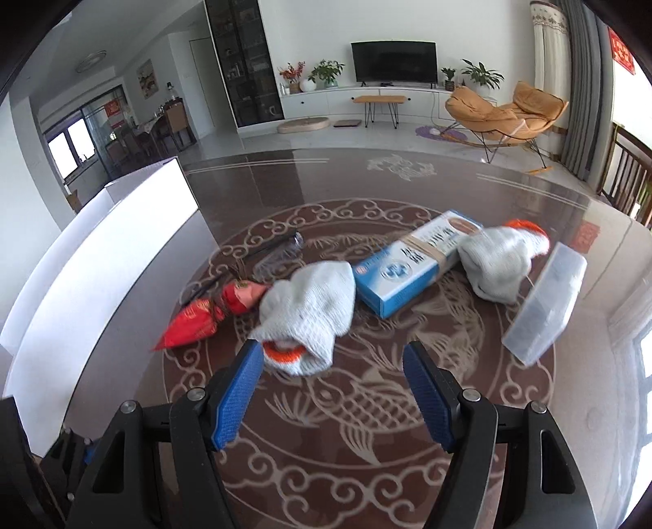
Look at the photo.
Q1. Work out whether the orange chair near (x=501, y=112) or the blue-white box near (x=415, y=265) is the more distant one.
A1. The orange chair, I'd say.

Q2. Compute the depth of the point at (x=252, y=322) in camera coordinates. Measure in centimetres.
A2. I'd estimate 20.5 centimetres.

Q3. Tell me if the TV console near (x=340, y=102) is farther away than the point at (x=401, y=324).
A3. Yes

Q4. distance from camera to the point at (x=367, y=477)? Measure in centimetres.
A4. It's 11.6 centimetres away.

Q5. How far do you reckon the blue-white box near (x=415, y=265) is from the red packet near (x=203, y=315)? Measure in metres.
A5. About 0.174 metres, straight-line.

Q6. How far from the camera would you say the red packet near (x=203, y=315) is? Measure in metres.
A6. 0.186 metres, roughly.

